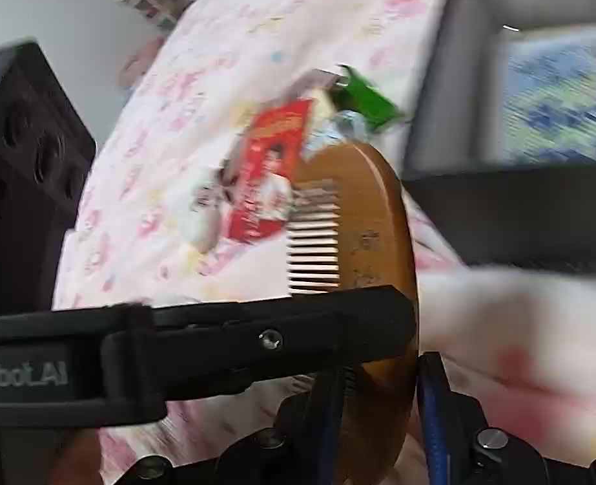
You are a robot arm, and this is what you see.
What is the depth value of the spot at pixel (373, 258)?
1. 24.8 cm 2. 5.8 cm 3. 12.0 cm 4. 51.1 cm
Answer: 3
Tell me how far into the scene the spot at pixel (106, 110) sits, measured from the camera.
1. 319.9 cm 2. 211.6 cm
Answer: 2
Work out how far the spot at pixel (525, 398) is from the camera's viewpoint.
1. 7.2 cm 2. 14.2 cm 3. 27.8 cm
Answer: 2
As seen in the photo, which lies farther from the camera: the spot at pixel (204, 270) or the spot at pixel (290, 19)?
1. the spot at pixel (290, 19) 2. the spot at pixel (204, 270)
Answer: 1
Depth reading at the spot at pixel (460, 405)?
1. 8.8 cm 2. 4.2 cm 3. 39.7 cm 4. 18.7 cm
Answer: 1
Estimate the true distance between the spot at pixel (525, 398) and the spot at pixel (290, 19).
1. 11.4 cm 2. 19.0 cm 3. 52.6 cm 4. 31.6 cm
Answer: 3
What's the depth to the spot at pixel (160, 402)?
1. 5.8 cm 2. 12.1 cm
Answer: 1
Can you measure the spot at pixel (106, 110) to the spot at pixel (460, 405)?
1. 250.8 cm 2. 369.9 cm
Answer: 1
